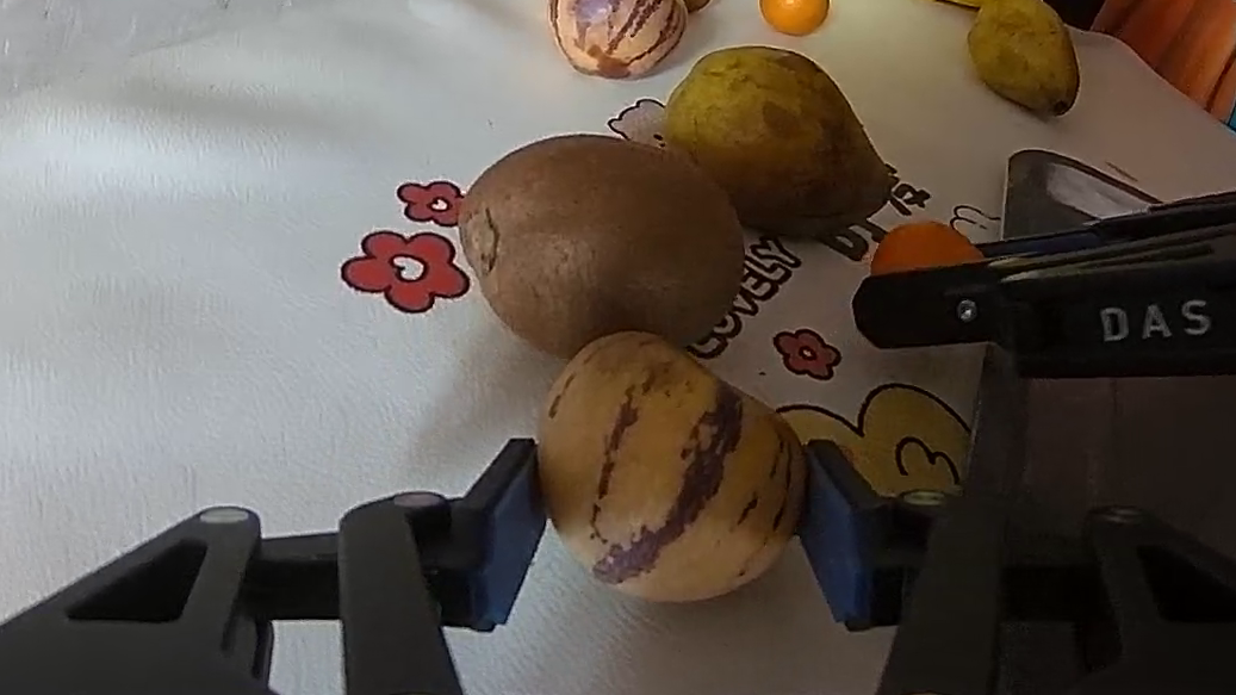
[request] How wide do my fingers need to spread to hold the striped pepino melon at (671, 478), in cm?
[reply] 4.4
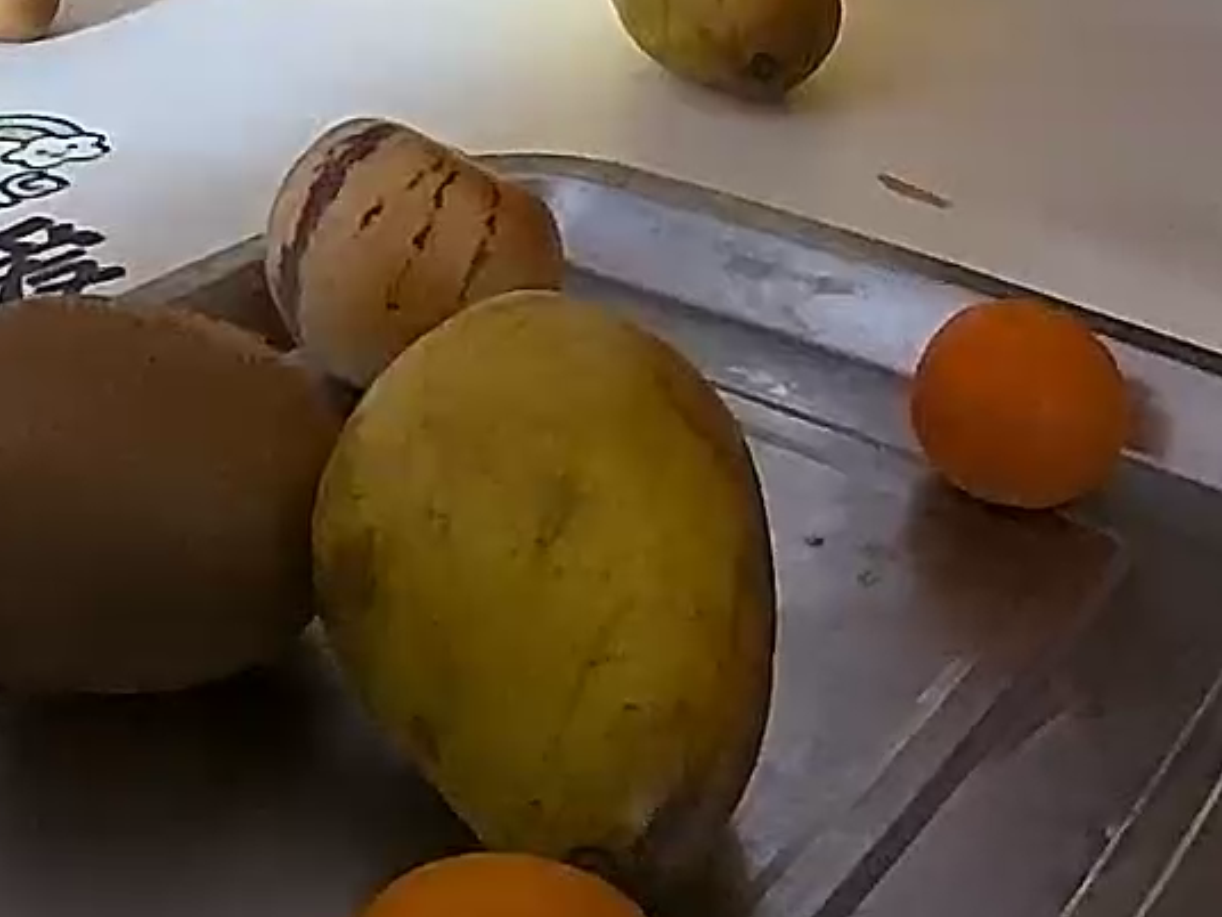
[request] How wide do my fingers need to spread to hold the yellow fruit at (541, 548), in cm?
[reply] 5.9
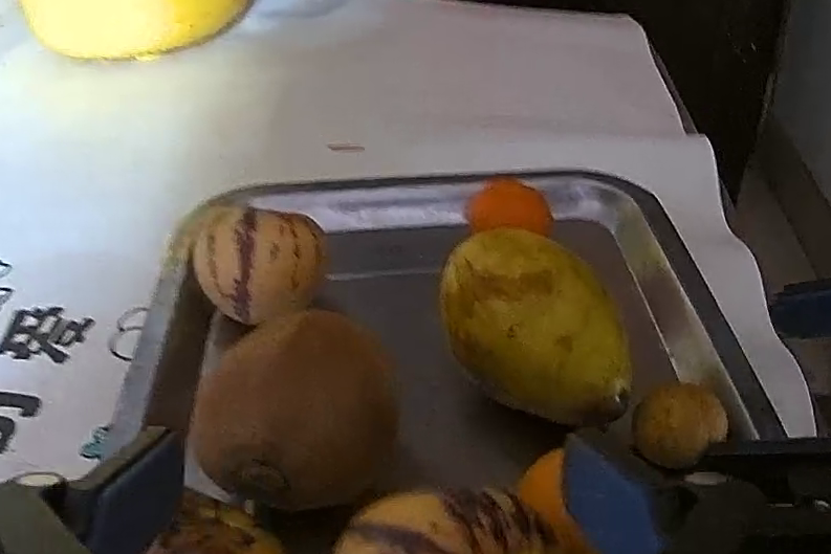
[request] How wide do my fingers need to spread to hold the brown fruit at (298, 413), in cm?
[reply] 5.4
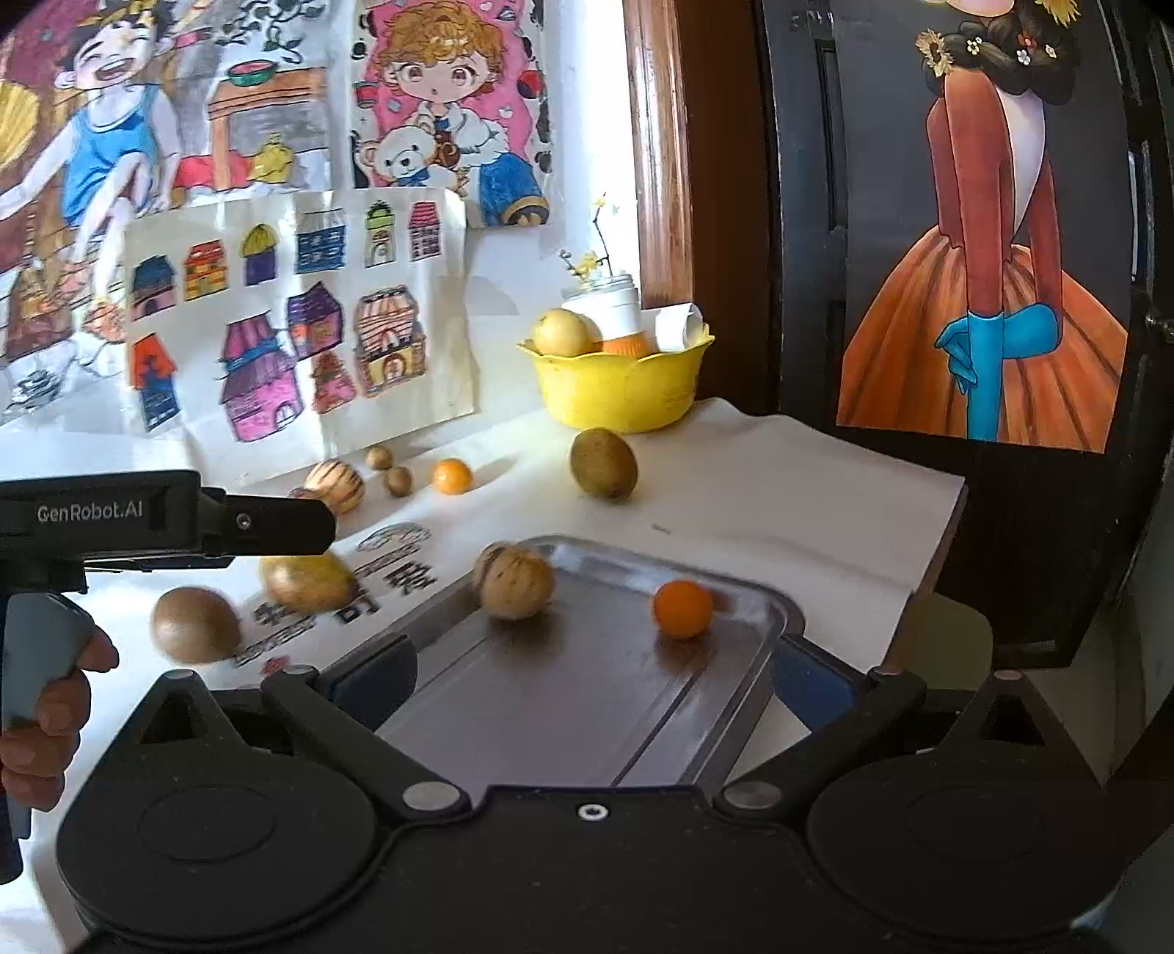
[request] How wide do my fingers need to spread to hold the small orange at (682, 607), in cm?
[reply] 3.2
